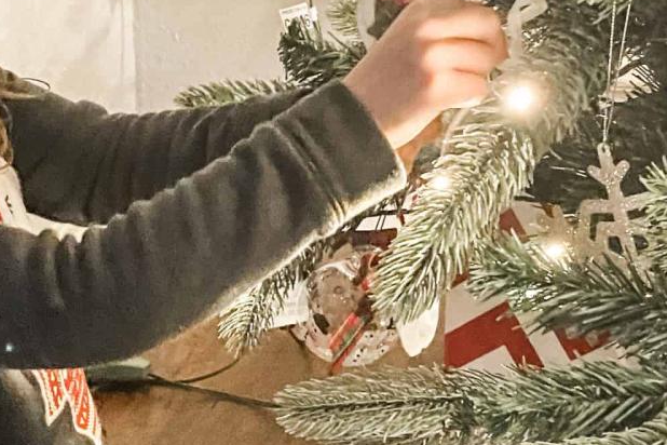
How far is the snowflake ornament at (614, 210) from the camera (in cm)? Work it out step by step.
Opposite edges: (605, 144), (595, 259)
Real size ≈ 6.3 cm
Size in pixels = sqrt((605 - 595)^2 + (259 - 144)^2) = 115 px
Focal length ≈ 1250 px
Distance = focal length * real size / size in pixels = 1250 * 6.3 / 115 = 68.5 cm
